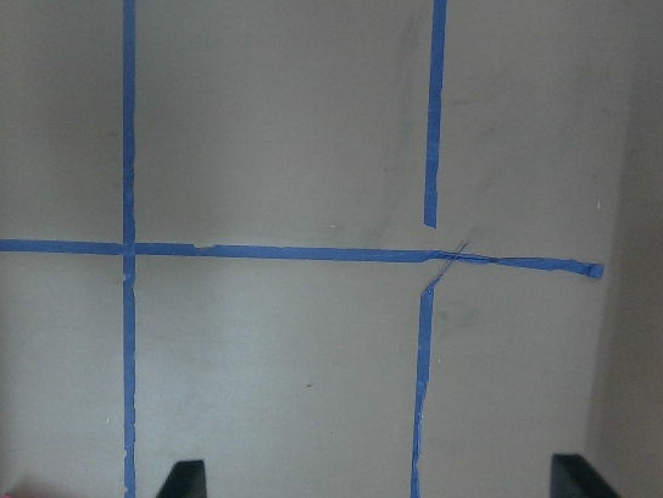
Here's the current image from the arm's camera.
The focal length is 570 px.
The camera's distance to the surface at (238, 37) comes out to 44.3 cm.
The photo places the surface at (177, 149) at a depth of 45.2 cm.
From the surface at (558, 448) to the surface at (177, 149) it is 38.7 cm.
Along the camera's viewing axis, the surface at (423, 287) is 44.7 cm out.
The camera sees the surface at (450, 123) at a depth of 43.7 cm.
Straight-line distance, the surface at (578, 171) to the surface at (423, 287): 14.7 cm.
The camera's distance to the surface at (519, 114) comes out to 43.3 cm.
